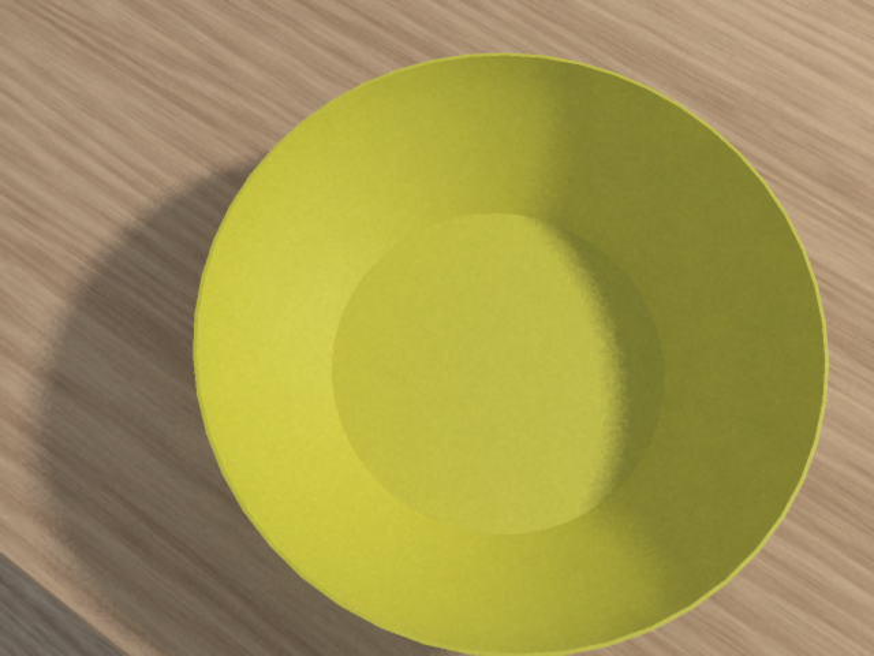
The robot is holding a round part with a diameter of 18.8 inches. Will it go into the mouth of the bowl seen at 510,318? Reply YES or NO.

NO

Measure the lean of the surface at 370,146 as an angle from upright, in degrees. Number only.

34

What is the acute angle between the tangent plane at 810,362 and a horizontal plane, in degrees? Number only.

70

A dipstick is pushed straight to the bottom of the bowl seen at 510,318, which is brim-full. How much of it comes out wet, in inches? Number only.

2.4

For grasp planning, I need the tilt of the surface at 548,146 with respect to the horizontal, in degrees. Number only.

51

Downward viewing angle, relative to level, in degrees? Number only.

71

